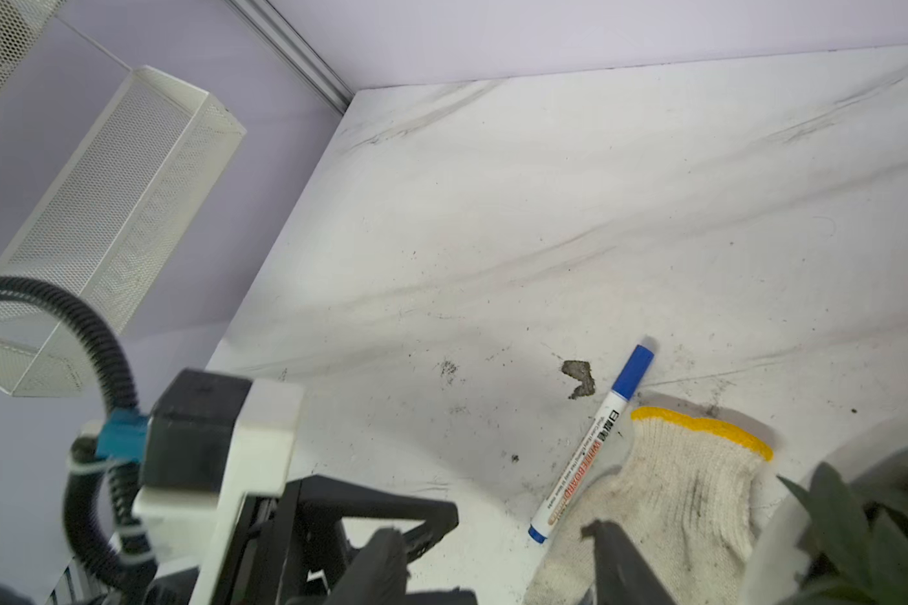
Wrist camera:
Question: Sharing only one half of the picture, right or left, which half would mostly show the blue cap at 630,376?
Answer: right

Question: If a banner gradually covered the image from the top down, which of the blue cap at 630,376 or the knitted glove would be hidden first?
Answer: the blue cap

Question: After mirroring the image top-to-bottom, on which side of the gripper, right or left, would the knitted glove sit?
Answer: right

